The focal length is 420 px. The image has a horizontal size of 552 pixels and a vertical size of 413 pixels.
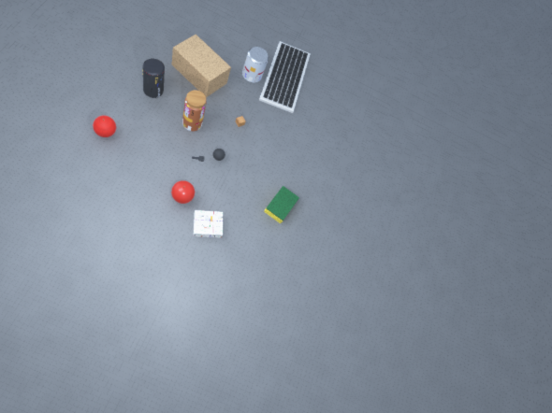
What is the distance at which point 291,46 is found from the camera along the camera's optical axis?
162.3 cm

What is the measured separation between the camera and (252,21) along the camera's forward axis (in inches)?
64.42

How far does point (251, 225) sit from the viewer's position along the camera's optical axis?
129.9cm

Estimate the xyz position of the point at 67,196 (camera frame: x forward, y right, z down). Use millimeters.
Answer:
(1178, -593, -28)

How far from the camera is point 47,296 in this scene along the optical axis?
1.066 m

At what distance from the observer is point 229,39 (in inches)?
61.78

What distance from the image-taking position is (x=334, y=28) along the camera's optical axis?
5.738ft

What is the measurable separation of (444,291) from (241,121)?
884mm

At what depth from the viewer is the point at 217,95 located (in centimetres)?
145.4

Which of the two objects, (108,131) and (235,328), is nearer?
(235,328)

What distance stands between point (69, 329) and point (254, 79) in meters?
0.997

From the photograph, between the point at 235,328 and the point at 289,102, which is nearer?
the point at 235,328

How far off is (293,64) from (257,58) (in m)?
0.206

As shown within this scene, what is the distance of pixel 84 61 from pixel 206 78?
409mm

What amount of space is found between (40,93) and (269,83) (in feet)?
2.474

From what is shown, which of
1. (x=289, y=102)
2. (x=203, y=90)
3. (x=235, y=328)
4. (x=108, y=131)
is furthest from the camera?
(x=289, y=102)

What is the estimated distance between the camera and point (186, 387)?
3.528 ft

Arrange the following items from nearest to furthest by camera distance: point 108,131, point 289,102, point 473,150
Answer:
1. point 108,131
2. point 289,102
3. point 473,150

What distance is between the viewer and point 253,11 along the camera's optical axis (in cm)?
165.9

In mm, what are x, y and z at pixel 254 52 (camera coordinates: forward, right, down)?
(1431, -76, -530)

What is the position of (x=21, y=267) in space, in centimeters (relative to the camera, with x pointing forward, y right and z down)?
(107.6, -66.1, 16.0)

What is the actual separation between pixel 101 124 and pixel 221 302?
2.072ft

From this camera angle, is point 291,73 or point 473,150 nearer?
point 291,73
